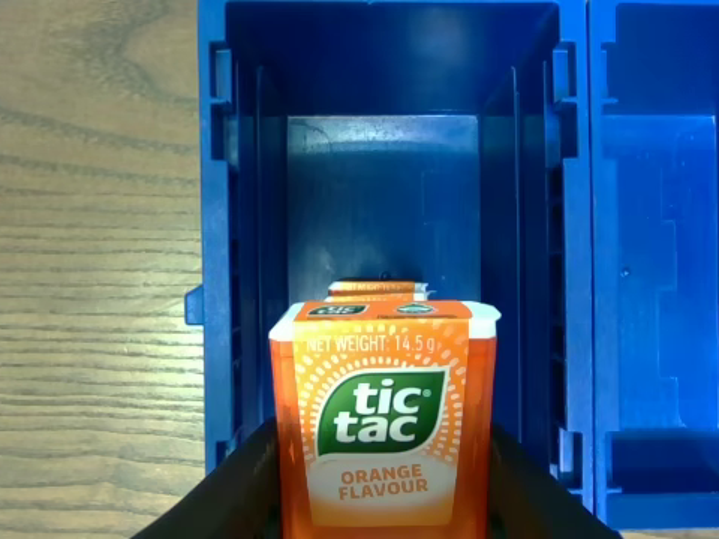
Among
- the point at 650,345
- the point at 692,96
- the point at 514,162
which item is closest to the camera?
the point at 514,162

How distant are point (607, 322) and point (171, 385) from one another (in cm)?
16.9

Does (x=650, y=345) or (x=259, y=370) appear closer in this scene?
(x=259, y=370)

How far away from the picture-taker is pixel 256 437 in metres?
0.09

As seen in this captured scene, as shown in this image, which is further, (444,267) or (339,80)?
(444,267)

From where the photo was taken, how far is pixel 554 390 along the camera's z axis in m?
0.13

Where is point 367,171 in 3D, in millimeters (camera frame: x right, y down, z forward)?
(4, -40, 200)

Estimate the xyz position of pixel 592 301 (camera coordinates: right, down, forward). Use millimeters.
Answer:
(59, 8, 121)

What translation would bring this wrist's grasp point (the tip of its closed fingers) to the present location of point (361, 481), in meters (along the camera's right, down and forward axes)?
(-0.003, 0.001, -0.013)

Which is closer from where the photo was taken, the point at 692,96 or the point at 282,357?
the point at 282,357

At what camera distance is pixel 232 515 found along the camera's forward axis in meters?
0.07

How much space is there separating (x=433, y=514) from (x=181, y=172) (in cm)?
17.4

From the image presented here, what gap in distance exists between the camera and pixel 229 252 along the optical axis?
0.12 meters

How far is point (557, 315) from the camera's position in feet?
0.43

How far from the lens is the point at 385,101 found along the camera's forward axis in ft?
0.61

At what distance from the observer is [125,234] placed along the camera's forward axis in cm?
20.8

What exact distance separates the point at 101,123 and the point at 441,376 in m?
0.20

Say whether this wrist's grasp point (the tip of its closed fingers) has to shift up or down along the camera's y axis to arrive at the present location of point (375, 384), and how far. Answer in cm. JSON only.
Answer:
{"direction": "up", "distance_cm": 1.7}

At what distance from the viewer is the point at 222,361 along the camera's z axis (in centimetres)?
12.2

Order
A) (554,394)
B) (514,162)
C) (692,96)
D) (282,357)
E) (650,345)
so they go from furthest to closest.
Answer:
(650,345), (692,96), (514,162), (554,394), (282,357)

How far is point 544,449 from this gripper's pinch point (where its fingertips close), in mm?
65

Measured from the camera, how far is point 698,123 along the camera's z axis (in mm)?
201

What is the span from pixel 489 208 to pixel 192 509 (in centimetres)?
15.1

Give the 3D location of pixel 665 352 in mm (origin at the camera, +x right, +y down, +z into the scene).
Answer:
(130, 35, 200)

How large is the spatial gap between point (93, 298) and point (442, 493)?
17.9 centimetres

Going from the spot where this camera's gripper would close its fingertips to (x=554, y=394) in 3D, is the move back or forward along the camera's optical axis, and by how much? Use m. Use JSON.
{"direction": "forward", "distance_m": 0.033}

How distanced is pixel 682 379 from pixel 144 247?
0.770ft
